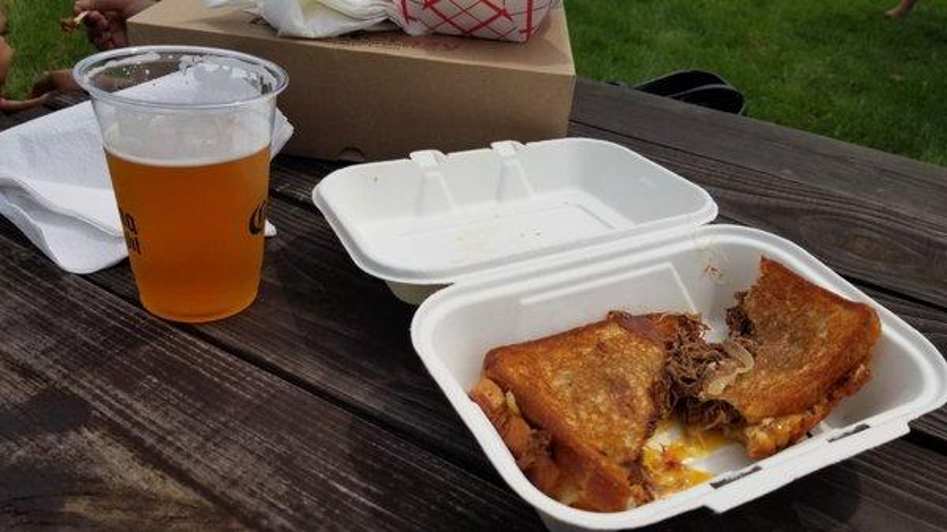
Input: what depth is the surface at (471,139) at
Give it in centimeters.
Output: 77.2
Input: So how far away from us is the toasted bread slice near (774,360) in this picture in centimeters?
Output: 58.5
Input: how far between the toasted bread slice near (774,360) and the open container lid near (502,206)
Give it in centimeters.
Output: 20.6
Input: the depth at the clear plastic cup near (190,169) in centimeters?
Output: 55.6
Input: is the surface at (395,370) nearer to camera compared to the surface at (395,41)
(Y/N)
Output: Y.
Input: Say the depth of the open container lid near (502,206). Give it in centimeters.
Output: 73.5
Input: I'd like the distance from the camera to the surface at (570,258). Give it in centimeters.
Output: 61.3
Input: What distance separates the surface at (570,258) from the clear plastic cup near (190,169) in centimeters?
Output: 18.0
